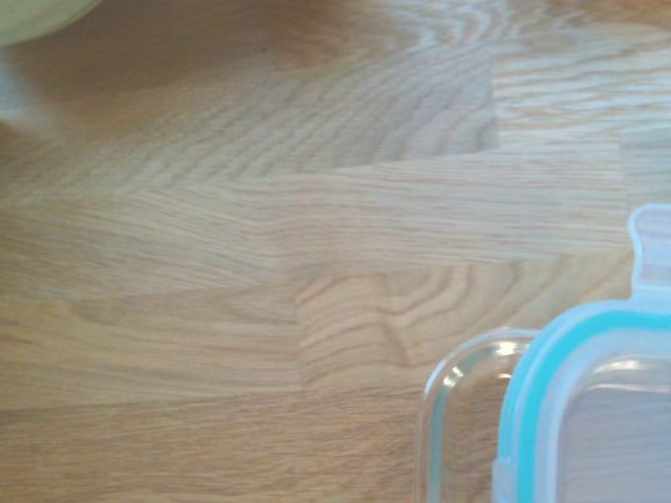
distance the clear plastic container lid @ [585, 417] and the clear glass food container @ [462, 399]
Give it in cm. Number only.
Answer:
5.0
